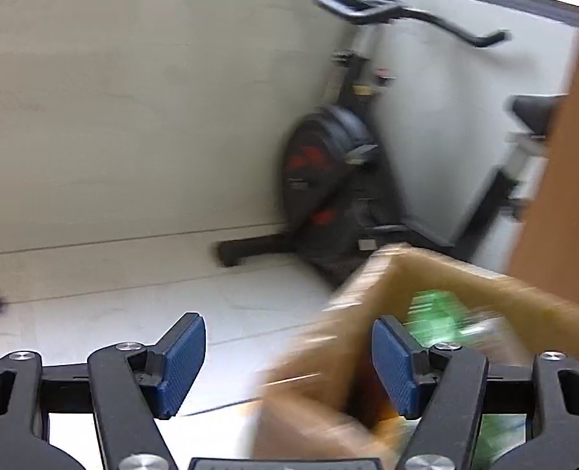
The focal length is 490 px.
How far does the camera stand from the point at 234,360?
119.6 cm

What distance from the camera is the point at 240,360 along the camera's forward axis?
1200 mm

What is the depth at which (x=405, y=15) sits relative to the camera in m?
1.206

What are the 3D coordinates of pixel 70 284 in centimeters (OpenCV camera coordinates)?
(-64.9, 15.2, 133.5)

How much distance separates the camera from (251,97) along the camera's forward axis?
155.0cm

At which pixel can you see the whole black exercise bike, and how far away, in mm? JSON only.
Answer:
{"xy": [348, 174], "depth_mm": 1277}

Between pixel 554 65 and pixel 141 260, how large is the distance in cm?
131.4

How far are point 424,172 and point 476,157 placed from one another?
8.21 inches

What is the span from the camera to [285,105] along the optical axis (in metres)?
1.622

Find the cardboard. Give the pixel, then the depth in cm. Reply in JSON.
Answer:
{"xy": [491, 297], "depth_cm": 32.8}

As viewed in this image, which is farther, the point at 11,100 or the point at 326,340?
the point at 11,100

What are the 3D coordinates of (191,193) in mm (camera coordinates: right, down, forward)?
(-331, -140, 1621)

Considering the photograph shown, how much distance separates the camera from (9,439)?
0.061 metres

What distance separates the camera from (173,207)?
1617 millimetres

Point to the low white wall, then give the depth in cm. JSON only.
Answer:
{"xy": [101, 83], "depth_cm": 129.7}

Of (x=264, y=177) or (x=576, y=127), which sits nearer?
(x=576, y=127)

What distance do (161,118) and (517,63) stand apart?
1.045 m

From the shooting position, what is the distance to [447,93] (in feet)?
4.262

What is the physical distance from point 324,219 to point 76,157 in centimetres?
77.9

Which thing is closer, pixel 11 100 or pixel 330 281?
pixel 11 100

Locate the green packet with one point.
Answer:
(439, 323)
